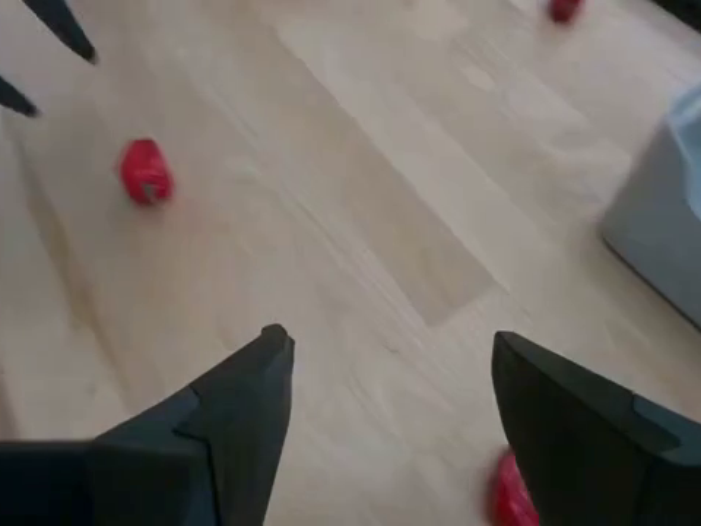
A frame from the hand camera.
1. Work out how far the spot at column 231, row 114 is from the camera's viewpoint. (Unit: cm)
Estimated at 31.8 centimetres.
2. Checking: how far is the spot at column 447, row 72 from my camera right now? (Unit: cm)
The depth is 34.7 centimetres.
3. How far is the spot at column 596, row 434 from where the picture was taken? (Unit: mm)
The depth is 69 millimetres.
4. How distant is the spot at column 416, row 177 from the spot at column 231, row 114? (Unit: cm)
Close to 13.1 centimetres.
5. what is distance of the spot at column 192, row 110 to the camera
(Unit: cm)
Around 31.9 centimetres.
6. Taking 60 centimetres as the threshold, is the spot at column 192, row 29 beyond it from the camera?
no
